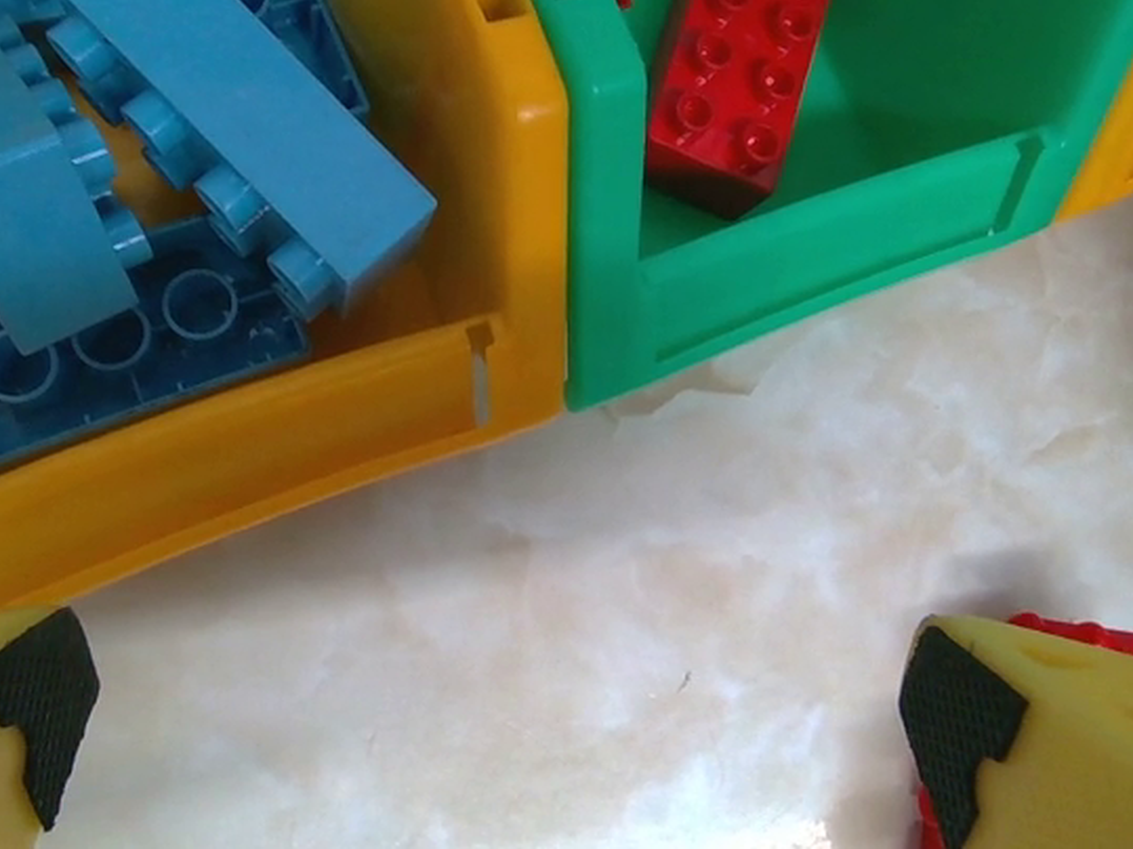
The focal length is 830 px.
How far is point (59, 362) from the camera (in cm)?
14.5
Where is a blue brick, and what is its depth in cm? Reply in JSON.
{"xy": [167, 51], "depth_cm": 12.3}
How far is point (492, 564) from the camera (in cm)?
17.7
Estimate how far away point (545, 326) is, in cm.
13.7
